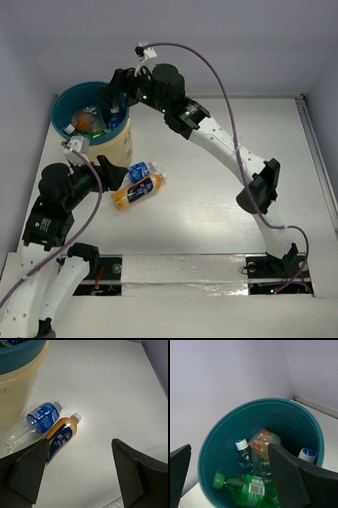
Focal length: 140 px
How far left/right must the TCP travel to sit in line with the green bottle near (252,491), in m? Number only. Count right as positive.
+0.038
